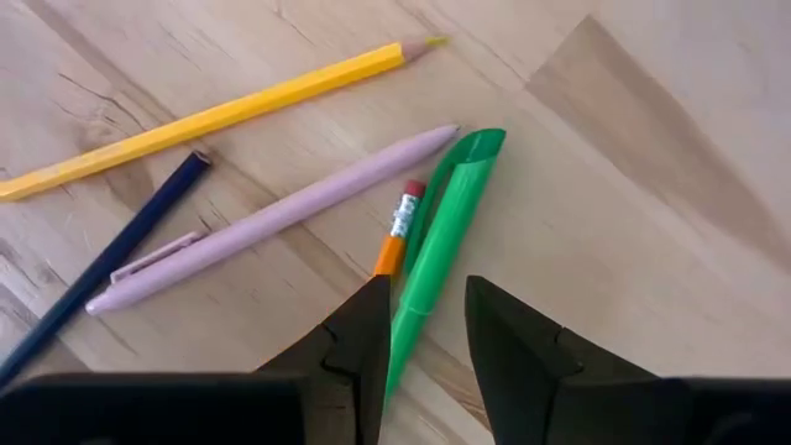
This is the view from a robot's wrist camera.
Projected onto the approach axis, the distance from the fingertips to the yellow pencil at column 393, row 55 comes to 5.0cm.
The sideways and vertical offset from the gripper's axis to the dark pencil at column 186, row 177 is 8.7cm left and 2.3cm up.
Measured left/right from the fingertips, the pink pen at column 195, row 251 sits 8.4cm left.
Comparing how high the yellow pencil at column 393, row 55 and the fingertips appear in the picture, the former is higher.
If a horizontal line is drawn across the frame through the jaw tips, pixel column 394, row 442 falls below it.
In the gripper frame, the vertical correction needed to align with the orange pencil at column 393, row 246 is 0.2cm up.
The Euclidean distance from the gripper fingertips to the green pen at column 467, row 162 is 4.5cm.
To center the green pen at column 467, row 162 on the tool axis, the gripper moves 1.2cm right and 3.1cm up.
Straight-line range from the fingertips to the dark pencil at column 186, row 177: 10.1cm.
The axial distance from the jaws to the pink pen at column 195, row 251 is 3.6cm.
